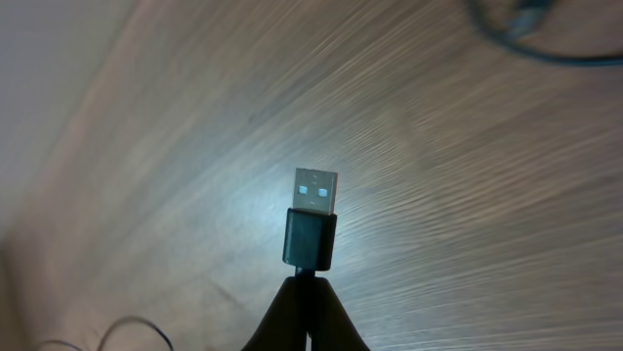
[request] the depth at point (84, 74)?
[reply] Maybe 449 mm.
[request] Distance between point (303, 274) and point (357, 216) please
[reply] Somewhere around 164 mm.
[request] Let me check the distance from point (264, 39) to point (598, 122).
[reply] It comes to 245 mm.
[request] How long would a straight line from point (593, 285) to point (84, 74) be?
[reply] roughly 592 mm
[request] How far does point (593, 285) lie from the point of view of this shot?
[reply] It's about 178 mm away.
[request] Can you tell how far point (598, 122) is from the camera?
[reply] About 170 mm from the camera.
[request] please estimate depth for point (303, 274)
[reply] Roughly 93 mm from the viewpoint.
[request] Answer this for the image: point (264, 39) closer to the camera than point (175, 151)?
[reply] yes
